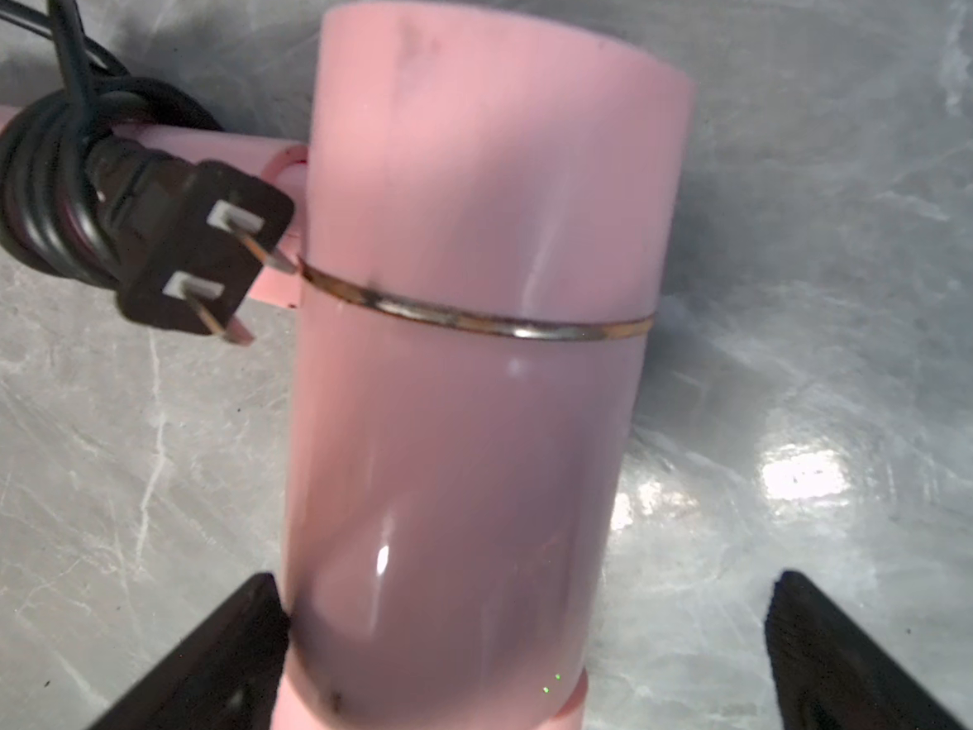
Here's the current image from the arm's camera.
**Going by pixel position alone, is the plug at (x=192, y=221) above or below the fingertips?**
above

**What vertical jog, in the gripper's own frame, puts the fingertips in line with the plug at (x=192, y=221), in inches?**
2.3 up

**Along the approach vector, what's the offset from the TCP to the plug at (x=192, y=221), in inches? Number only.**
0.7

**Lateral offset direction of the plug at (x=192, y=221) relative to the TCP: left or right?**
left

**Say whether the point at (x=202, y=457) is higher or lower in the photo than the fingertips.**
higher

